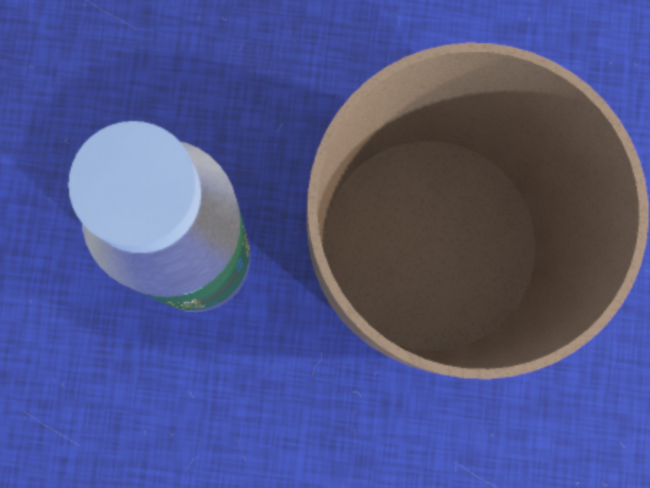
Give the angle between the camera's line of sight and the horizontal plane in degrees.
81
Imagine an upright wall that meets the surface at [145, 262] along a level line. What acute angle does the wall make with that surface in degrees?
19
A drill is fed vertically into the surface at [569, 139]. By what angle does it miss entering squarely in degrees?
87
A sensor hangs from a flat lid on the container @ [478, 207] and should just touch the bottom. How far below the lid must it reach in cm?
8
